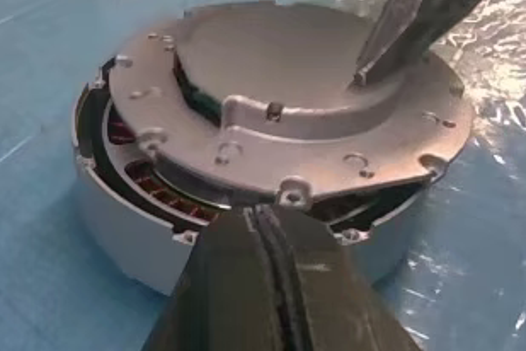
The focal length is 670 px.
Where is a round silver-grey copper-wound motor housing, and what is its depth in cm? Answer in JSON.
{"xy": [232, 104], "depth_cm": 15.3}
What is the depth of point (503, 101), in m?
0.231
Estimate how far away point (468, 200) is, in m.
0.193
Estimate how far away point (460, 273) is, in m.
0.173
